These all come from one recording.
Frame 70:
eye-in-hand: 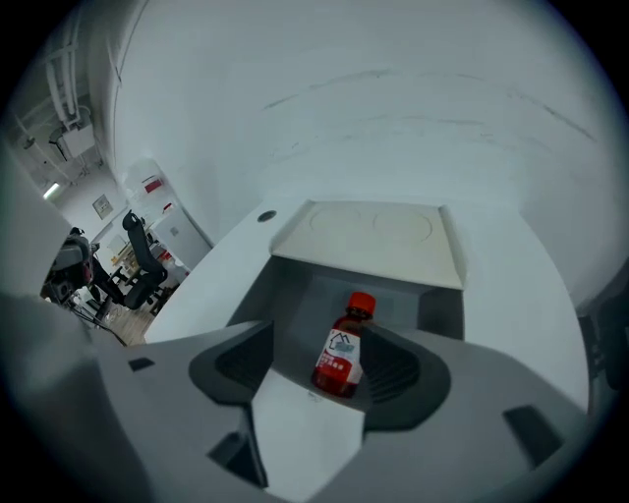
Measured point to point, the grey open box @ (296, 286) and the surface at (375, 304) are 11.5 centimetres apart.
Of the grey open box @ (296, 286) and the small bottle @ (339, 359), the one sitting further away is the grey open box.
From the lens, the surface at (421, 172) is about 27.2 centimetres away.
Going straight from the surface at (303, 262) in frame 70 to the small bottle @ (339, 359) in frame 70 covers 14.1 centimetres.
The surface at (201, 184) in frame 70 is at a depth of 58.5 centimetres.
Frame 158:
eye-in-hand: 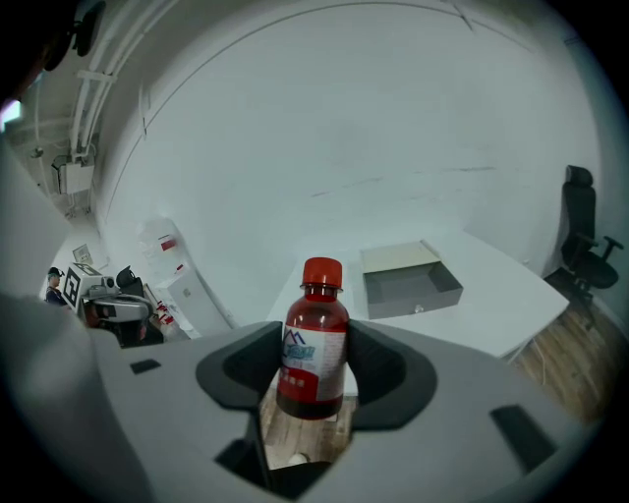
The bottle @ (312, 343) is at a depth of 8.8 centimetres.
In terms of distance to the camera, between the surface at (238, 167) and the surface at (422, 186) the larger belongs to the surface at (238, 167).
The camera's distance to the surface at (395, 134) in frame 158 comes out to 44.2 centimetres.
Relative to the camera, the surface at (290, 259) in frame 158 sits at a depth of 74.2 centimetres.
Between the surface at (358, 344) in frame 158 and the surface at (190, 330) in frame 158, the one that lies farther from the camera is the surface at (190, 330) in frame 158.
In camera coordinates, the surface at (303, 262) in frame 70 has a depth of 22.2 centimetres.
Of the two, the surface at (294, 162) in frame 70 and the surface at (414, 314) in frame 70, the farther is the surface at (294, 162) in frame 70.
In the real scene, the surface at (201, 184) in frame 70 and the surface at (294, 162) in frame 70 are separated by 54.3 centimetres, point to point.
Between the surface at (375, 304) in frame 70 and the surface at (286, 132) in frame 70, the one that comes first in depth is the surface at (375, 304) in frame 70.
